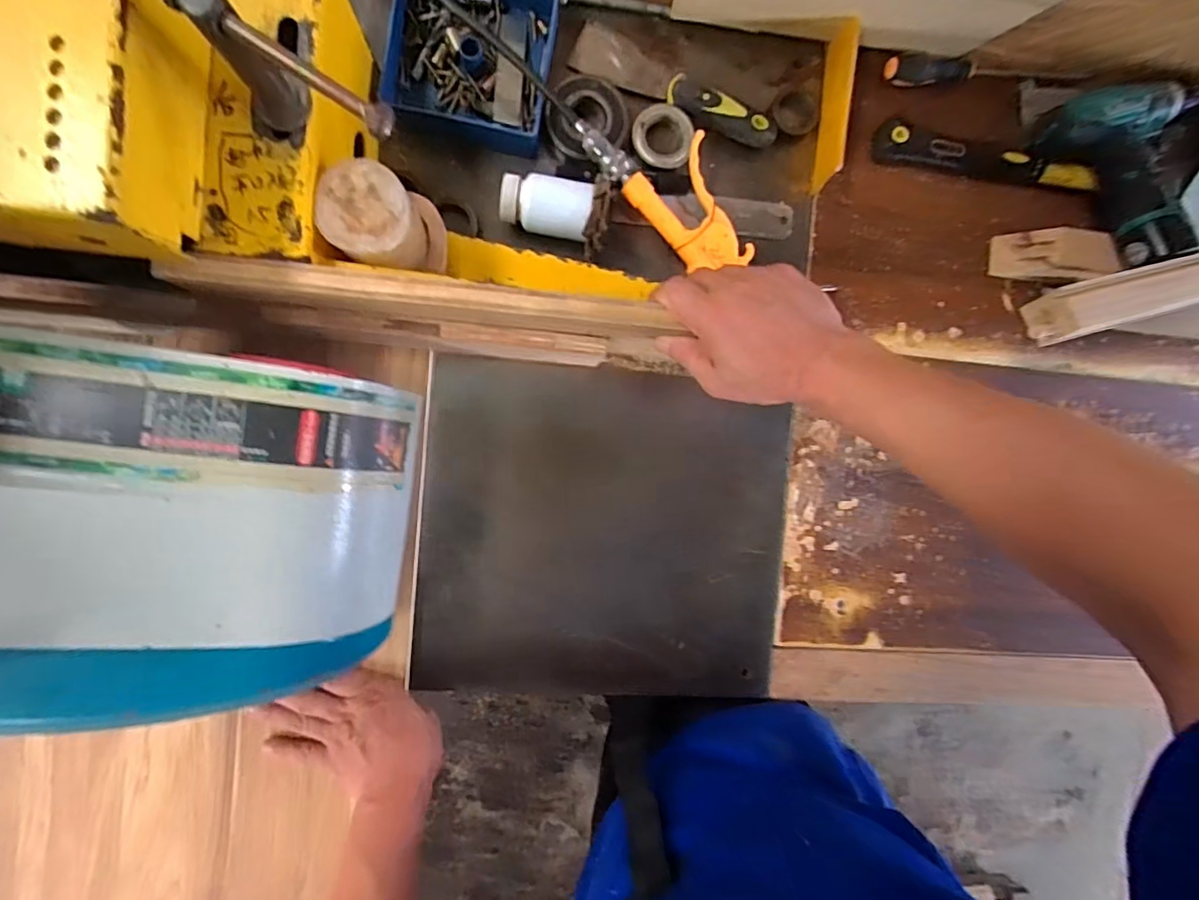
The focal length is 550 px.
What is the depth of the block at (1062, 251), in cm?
55.9
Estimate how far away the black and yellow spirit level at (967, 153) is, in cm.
55.7
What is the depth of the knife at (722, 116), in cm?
52.8
